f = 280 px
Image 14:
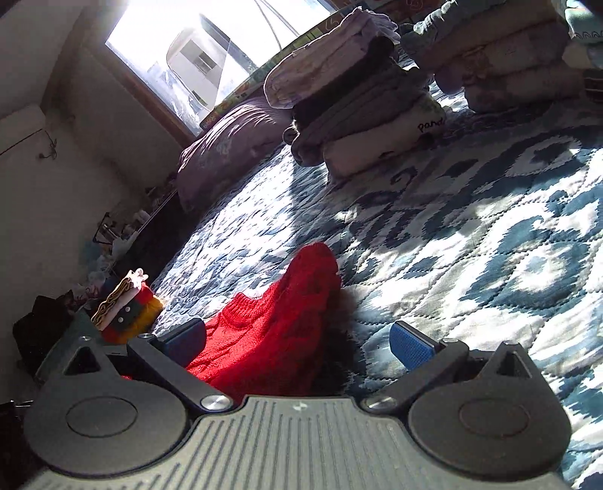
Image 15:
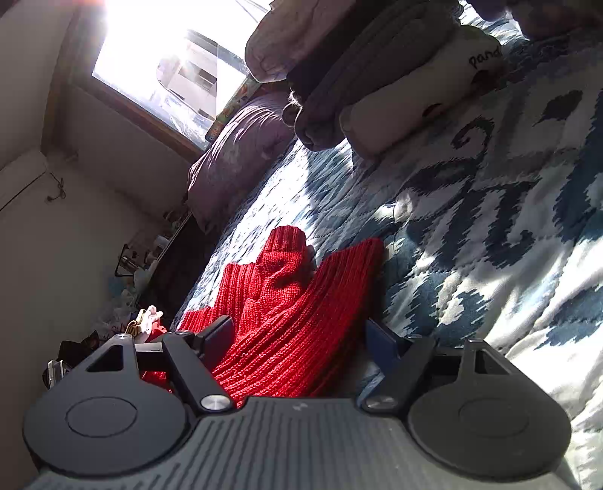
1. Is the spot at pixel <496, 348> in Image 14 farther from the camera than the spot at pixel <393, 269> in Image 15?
No
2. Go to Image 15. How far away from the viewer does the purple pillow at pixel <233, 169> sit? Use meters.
Around 1.18 m
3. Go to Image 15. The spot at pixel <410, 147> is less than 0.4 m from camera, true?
Yes
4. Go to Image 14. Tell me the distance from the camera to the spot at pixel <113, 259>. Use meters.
Around 1.44 m
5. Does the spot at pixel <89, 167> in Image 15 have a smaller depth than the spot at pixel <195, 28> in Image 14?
No
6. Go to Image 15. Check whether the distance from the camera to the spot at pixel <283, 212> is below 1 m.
Yes
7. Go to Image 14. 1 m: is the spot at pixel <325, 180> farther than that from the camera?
No
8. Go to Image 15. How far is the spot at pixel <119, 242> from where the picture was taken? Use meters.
Around 1.89 m
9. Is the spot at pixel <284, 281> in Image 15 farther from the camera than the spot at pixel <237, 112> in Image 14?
No
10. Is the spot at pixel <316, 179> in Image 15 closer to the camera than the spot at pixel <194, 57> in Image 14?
Yes
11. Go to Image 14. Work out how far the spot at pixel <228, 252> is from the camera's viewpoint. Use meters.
Around 0.57 m
